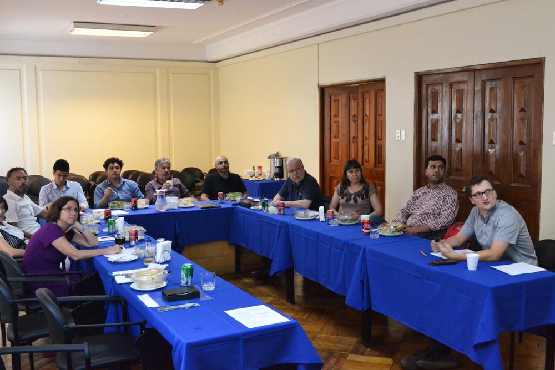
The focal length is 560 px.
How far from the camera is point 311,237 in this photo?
455 cm

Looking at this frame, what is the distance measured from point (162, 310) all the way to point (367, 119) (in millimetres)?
4932

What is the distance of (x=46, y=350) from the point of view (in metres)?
2.47

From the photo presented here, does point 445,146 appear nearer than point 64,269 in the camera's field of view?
No

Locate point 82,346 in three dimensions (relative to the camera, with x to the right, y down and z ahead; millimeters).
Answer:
(-877, 726, 2500)

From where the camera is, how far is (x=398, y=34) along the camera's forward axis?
20.8 ft

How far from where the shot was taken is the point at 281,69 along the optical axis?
864cm

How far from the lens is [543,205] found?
493 cm

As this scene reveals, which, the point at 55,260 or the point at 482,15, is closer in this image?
the point at 55,260

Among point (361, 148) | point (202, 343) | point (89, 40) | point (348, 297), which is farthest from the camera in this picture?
point (89, 40)

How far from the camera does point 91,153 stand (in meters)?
9.73

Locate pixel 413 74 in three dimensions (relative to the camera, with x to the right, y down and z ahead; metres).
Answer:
(1.51, -1.24, 6.19)

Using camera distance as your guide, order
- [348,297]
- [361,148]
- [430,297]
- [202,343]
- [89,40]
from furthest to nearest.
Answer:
1. [89,40]
2. [361,148]
3. [348,297]
4. [430,297]
5. [202,343]

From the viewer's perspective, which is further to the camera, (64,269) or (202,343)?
(64,269)

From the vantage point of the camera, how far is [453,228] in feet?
14.1

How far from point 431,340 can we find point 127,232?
7.73 feet

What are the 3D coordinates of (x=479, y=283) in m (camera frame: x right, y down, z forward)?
(1.07, 0.53, 2.96)

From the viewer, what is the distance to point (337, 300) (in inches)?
198

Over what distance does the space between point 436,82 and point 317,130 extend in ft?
7.45

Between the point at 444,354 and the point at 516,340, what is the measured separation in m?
0.81

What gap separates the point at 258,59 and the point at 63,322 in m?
7.11

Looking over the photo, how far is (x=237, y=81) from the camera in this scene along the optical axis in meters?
9.91

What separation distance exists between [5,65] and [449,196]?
24.4ft
